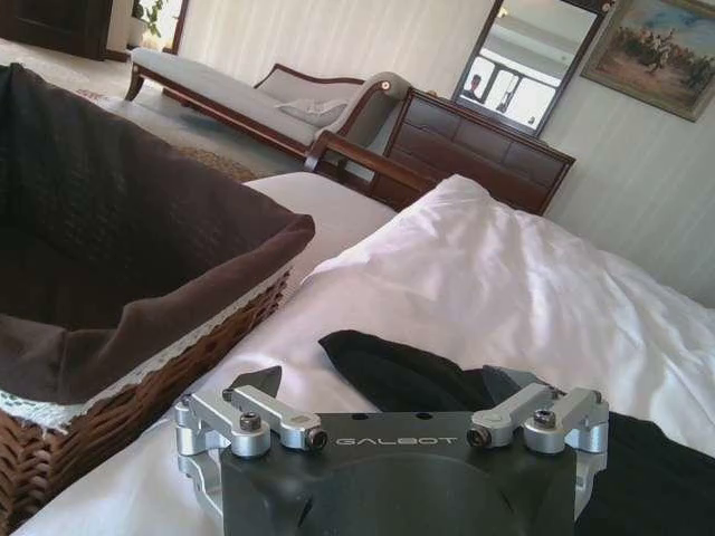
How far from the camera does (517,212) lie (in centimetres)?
137.1

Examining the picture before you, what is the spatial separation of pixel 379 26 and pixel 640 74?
1.77 meters

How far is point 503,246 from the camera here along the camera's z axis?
34.48 inches

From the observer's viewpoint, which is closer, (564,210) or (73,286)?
(73,286)

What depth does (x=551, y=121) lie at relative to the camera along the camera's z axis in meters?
3.02

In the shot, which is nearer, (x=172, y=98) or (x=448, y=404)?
(x=448, y=404)

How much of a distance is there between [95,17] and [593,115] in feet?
13.03

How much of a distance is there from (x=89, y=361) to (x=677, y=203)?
3.61 m

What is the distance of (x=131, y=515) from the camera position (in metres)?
0.16

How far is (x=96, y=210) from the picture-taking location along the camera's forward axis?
51.8 centimetres

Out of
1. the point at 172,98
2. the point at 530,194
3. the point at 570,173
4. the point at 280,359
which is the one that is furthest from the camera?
the point at 172,98

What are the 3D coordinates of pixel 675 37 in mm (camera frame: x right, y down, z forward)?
(1946, -1457, 2691)

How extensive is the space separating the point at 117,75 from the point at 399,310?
412.3 cm

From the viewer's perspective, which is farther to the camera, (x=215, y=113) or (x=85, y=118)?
(x=215, y=113)

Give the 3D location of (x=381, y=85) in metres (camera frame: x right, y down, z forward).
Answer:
(0.132, -1.114, 2.594)

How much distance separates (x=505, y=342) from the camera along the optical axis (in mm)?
489

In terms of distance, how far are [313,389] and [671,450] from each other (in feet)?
1.21

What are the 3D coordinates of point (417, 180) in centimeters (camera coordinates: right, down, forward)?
(20.3, -32.7, 154.2)

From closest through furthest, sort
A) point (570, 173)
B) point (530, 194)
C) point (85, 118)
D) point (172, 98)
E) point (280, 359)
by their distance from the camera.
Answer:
point (280, 359) < point (85, 118) < point (530, 194) < point (570, 173) < point (172, 98)

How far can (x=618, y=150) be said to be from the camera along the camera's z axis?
9.711 feet

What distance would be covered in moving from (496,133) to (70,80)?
9.296ft

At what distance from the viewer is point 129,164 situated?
48.5 cm

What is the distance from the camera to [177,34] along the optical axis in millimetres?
3549
